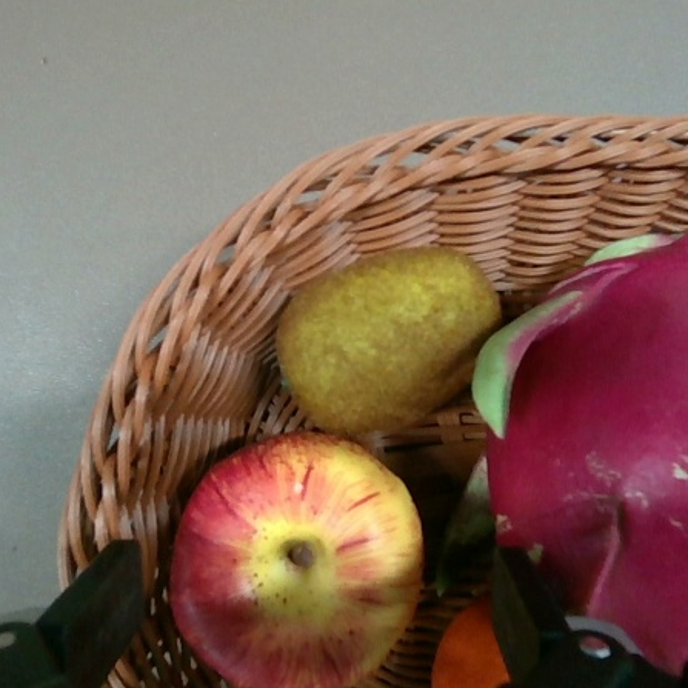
Suppose the picture is rotated 270 degrees clockwise. Is the woven basket seen at [527, 194] then in the top or bottom half? -> Top.
Would denying that the dragon fruit seen at [661, 405] is to the left of the apple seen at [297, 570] be a mistake? -> No.
If a robot mixed up left and right and fetched what it thought was the right one of the yellow-green fruit seen at [379, 339] and the dragon fruit seen at [661, 405] in this image, which would it bring, the yellow-green fruit seen at [379, 339] or the dragon fruit seen at [661, 405]? -> The yellow-green fruit.
